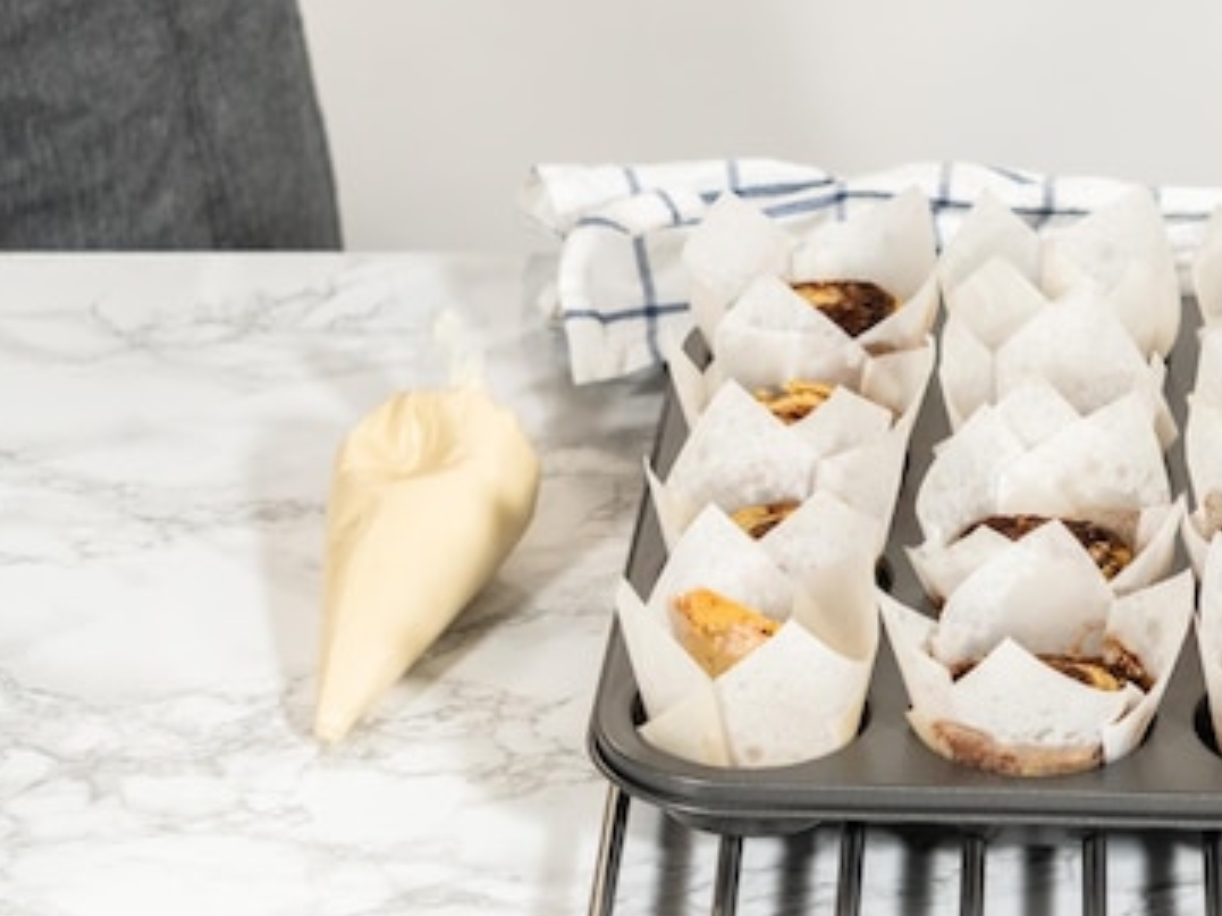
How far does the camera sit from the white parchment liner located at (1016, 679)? 131 cm
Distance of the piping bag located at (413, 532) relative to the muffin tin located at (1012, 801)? 27 cm
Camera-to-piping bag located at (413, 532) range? 148 cm
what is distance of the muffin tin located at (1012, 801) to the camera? 132 cm
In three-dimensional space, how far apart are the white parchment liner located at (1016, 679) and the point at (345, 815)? 25 cm
